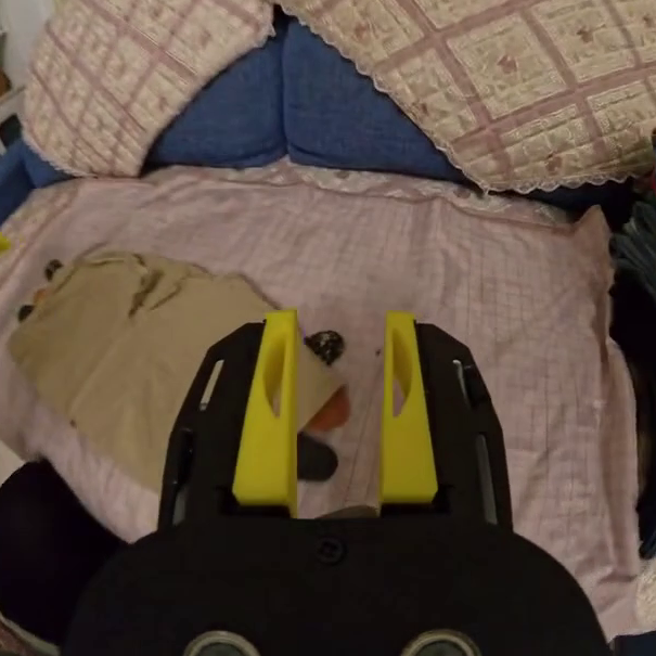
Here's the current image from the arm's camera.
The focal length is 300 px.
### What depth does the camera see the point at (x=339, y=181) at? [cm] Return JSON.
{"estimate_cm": 52.0}

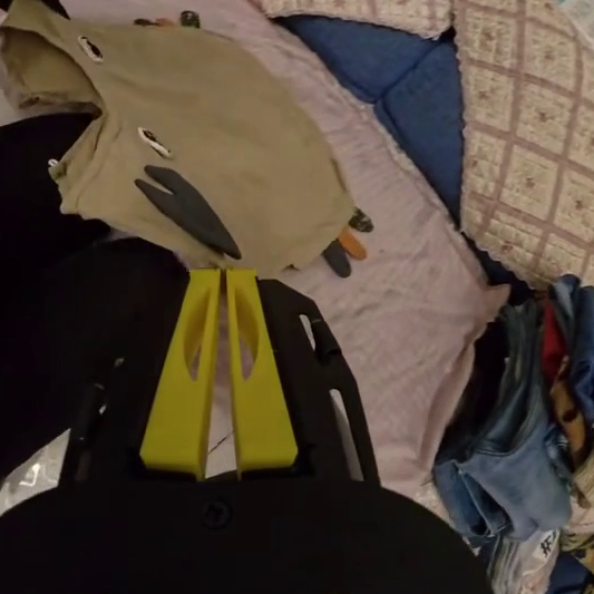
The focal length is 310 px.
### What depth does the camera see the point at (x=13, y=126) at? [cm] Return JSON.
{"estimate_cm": 23.6}

